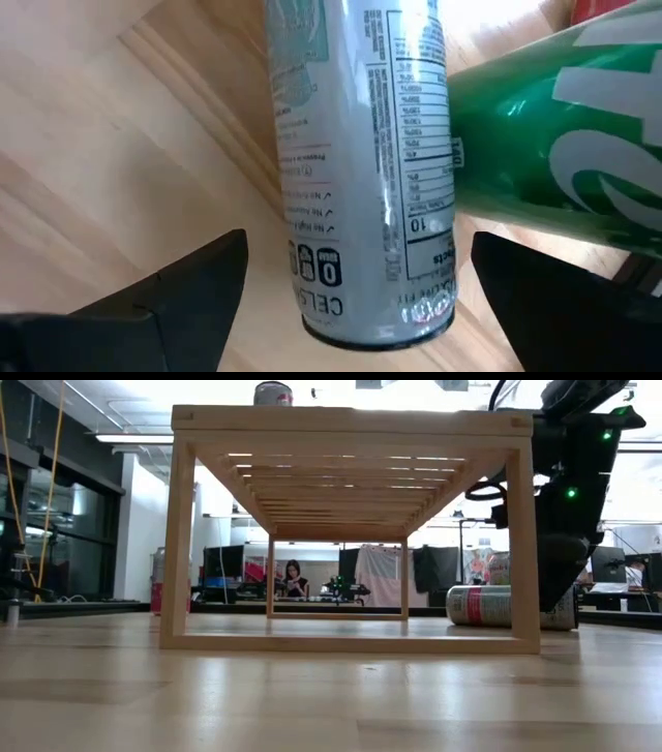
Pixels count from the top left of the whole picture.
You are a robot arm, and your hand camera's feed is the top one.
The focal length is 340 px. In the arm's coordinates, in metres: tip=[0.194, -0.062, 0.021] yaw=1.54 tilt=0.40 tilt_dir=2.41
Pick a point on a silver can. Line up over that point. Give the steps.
Silver can: at (361, 155)
Going straight down, the gripper lands at: (370, 242)
Offset right in the picture ~ -0.009 m
Offset up in the picture ~ 0.028 m
Picture right, in the arm's axes = (cos(yaw), sin(yaw)) = (cos(1.54), sin(1.54)) = (0.031, 1.000)
Picture up, in the arm's axes = (-sin(yaw), cos(yaw)) = (-1.000, 0.031)
Move = offset right * picture right + offset up * picture up = -0.009 * (0.031, 1.000) + 0.028 * (-1.000, 0.031) = (-0.028, -0.008) m
Goal = tip + move = (0.194, -0.062) + (-0.028, -0.008) = (0.166, -0.070) m
Length of the move = sqrt((-0.028)**2 + (-0.008)**2) = 0.029 m
Lined up before the move (within 0.02 m)? 0.029 >= 0.02, so no
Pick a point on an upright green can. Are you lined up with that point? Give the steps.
Upright green can: at (547, 145)
Going straight down, the gripper lands at: (370, 242)
Offset right in the picture ~ 0.032 m
Offset up in the picture ~ 0.030 m
Picture right, in the arm's axes = (cos(yaw), sin(yaw)) = (cos(1.54), sin(1.54)) = (0.031, 1.000)
Picture up, in the arm's axes = (-sin(yaw), cos(yaw)) = (-1.000, 0.031)
Move = offset right * picture right + offset up * picture up = 0.032 * (0.031, 1.000) + 0.030 * (-1.000, 0.031) = (-0.029, 0.033) m
Goal = tip + move = (0.194, -0.062) + (-0.029, 0.033) = (0.165, -0.029) m
Length of the move = sqrt((-0.029)**2 + 0.033**2) = 0.044 m
Lined up (within 0.02 m)? 0.044 >= 0.02, so no
